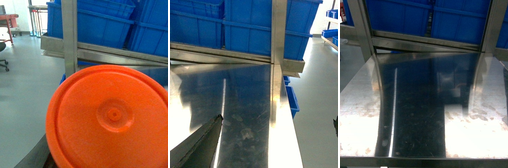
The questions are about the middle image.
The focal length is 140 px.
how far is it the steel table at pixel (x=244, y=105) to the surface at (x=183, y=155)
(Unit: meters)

0.390 meters

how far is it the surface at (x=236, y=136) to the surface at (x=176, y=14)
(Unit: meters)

0.768 meters

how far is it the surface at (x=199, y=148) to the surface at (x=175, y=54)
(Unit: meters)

0.819 meters

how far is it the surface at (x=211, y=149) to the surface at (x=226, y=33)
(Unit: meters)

0.766 meters

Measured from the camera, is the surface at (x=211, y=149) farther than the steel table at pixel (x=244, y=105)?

no

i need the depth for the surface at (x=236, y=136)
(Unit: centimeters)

34.6 centimeters

